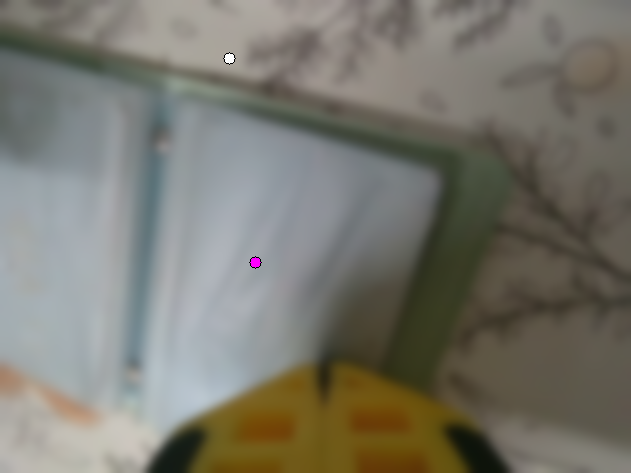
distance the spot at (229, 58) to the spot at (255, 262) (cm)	4.8
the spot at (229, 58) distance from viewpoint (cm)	9.0
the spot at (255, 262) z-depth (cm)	9.0
